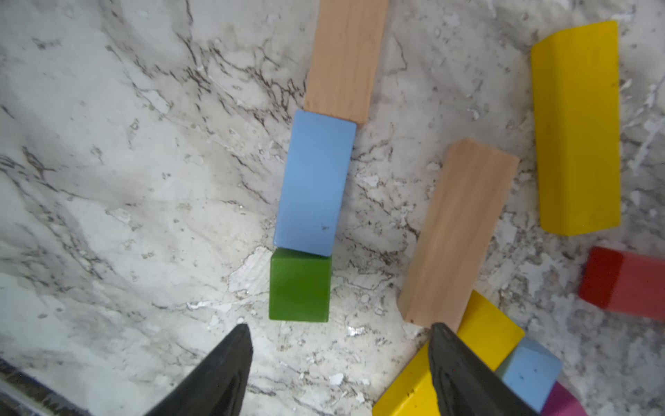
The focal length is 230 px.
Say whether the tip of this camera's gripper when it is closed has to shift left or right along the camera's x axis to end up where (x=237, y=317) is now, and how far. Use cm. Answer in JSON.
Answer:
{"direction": "left", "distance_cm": 5.5}

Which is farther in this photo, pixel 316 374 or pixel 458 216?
pixel 316 374

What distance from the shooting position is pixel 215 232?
12.5 cm

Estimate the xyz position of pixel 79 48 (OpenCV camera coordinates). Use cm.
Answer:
(-12.3, -7.1, 11.2)

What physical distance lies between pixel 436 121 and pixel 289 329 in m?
0.134

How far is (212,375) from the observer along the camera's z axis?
7.0 cm

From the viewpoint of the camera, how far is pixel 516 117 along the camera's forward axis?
0.125m

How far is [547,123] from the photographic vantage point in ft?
0.385

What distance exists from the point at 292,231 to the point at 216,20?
102 millimetres

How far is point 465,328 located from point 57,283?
218 mm

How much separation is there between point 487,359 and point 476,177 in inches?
3.55

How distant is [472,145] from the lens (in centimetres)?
11.0

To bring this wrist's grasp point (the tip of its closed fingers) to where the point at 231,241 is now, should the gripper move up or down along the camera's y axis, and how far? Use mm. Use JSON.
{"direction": "up", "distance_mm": 33}

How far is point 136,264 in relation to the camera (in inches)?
4.93

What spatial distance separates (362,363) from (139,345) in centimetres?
12.7

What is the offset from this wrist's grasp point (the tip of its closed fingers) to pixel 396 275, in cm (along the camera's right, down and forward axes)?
(3.5, -1.4, 3.6)

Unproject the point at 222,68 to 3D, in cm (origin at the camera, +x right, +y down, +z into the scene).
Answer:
(-5.6, -6.4, 11.6)

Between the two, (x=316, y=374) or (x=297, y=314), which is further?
(x=316, y=374)

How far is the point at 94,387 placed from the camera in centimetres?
13.3

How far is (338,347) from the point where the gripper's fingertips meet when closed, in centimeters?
4.7

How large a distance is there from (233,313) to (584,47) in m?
0.213

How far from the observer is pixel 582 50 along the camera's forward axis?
0.107 metres

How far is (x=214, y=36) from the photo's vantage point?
0.114 m

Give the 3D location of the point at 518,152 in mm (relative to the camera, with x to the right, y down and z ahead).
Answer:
(101, -27, 127)
